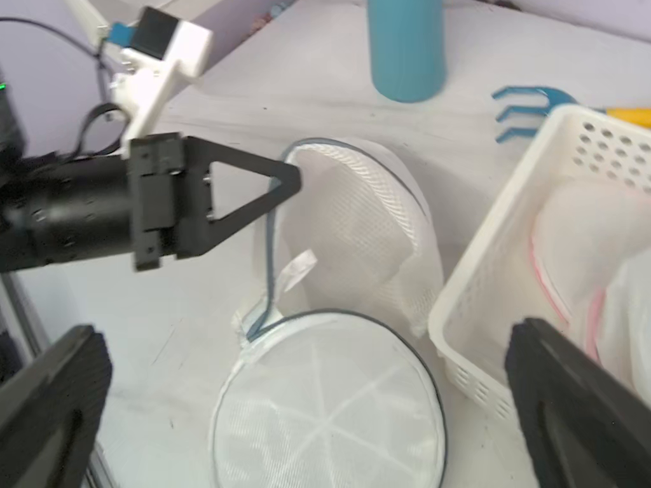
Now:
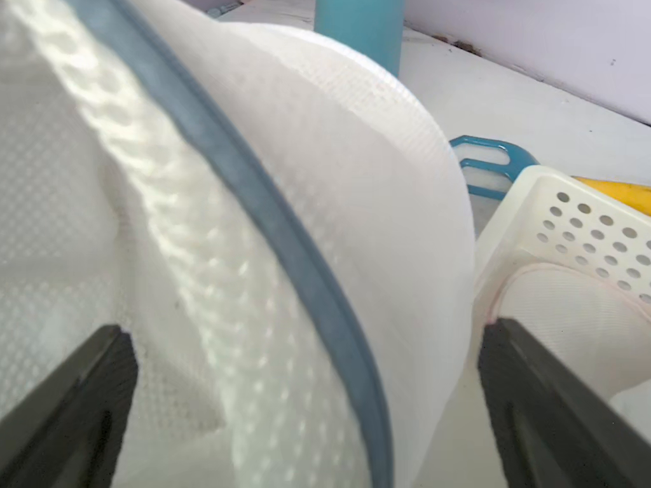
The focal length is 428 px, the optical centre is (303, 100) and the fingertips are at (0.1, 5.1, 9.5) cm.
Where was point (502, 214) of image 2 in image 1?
[535, 149]
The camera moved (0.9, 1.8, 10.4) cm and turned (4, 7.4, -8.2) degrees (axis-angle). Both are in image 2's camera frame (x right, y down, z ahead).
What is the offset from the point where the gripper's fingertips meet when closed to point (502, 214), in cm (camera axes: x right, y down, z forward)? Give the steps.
In image 1: (535, 149)
Lens distortion: small
Without the rotation = (535, 149) rotated by (-4, -7.4, 8.2) degrees = (460, 203)
Parallax in x = 460 - 502 = -42 px
Pixels from centre = 460 - 303 = 157 px
Depth = (focal length * move right - pixels from centre * move ahead) / parallax = (428 * 0.9 - 157 * 10.4) / (-42) = (385.2 - 1632.8) / (-42) = -1247.6 / (-42) = 29.7 cm
Right of the camera: about 13.8 cm
Down from the camera: about 7.5 cm
From the fingertips = (right, down, depth) - fingertips = (13.8, 7.5, 29.7) - (0.1, 5.1, 9.5) = (13.7, 2.4, 20.2) cm
Between the fingers? no
